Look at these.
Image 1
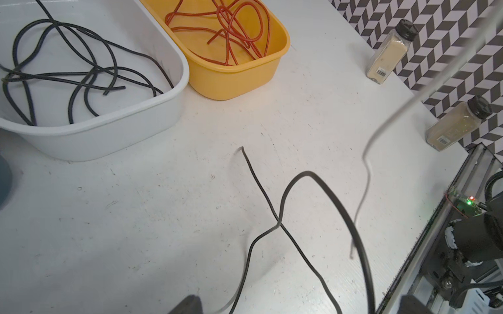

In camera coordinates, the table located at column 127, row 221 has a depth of 24cm.
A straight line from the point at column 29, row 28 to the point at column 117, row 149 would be 18cm long.
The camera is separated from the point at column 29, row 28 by 33cm.
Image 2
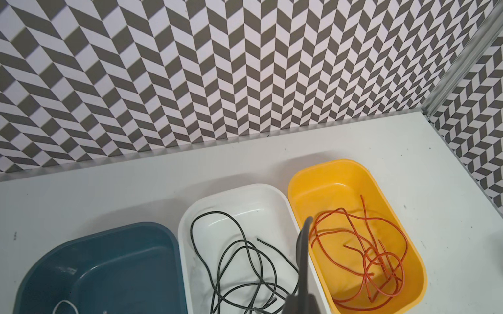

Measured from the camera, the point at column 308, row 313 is 7cm away.
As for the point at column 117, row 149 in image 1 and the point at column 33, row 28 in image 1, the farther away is the point at column 33, row 28 in image 1.
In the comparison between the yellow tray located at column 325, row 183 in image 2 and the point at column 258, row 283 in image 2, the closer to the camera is the point at column 258, row 283 in image 2.
